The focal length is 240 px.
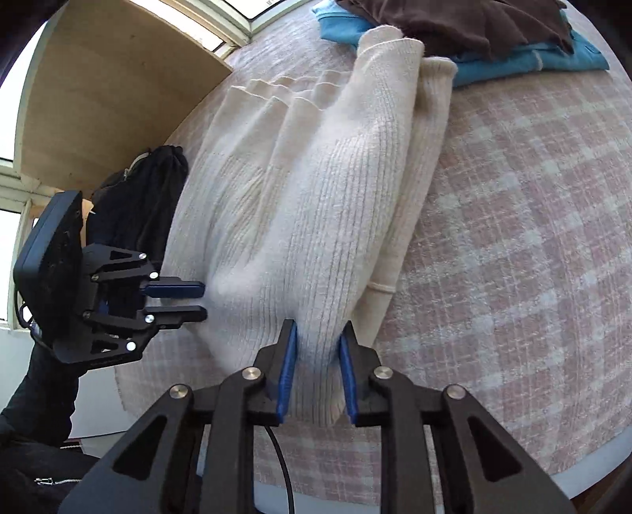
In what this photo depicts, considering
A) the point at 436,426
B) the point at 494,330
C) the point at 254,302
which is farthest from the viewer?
the point at 254,302

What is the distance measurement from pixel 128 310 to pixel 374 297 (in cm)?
19.8

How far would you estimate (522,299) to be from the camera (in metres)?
0.089

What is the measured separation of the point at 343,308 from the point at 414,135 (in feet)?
0.364

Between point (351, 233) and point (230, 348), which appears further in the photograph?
point (230, 348)

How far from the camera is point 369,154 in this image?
108 millimetres

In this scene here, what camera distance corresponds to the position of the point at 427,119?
0.399 ft

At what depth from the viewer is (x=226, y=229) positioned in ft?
0.569

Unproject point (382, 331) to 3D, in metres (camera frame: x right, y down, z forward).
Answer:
(0.038, 0.039, 0.133)

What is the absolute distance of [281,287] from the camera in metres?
0.124

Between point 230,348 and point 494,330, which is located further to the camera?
point 230,348

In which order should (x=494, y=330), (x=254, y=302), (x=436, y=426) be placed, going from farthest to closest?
(x=254, y=302), (x=494, y=330), (x=436, y=426)

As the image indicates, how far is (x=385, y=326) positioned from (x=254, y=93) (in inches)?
9.48

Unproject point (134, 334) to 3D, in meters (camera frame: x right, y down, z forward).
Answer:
(-0.133, 0.052, 0.136)

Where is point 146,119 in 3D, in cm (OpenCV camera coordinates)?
(-33.0, -28.2, 32.1)

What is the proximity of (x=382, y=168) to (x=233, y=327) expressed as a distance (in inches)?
5.29

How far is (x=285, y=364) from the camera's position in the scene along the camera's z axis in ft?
0.269

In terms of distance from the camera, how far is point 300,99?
0.165 metres

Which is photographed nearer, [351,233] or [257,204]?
[351,233]

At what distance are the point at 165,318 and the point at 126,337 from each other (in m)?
0.037

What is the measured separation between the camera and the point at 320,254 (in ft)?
0.361

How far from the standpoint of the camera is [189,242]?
185mm

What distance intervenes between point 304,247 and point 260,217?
0.062 meters
